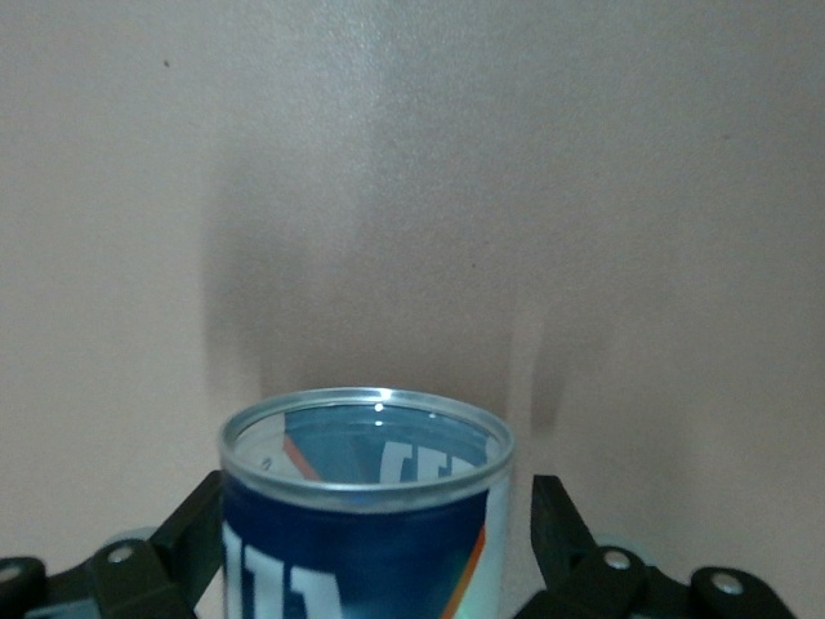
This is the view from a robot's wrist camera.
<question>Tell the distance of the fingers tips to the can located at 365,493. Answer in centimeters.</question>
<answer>6.9</answer>
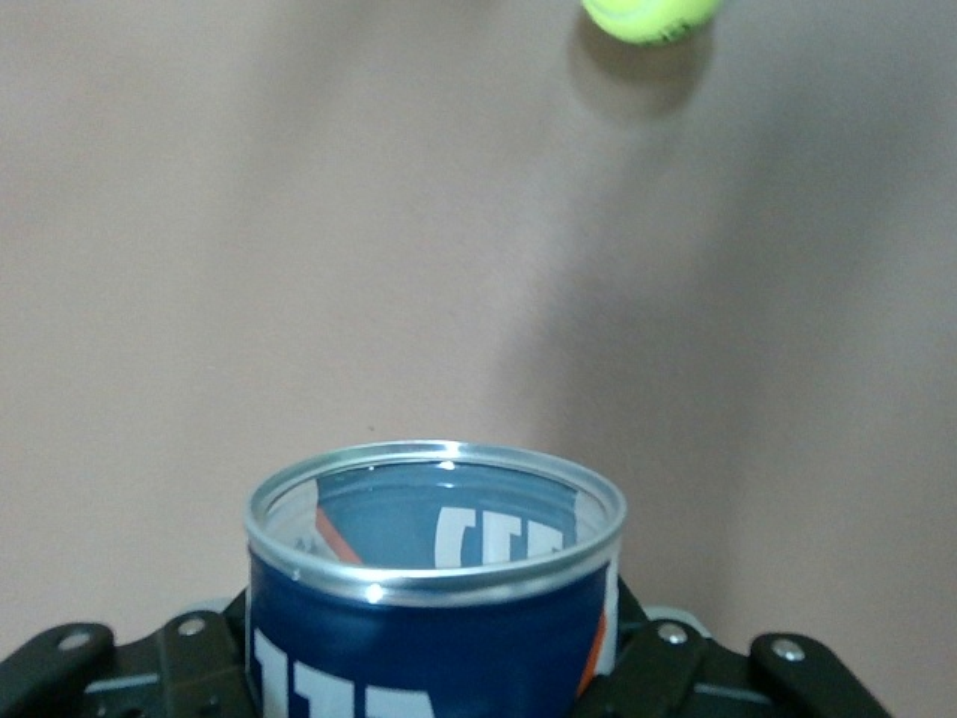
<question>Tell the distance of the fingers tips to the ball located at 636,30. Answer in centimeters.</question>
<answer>23.6</answer>
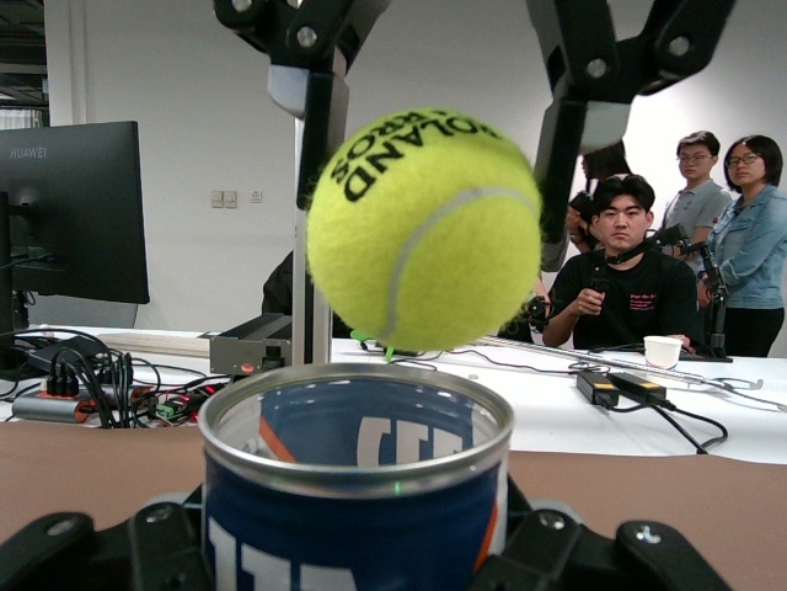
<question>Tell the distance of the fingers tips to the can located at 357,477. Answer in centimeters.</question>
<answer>8.9</answer>
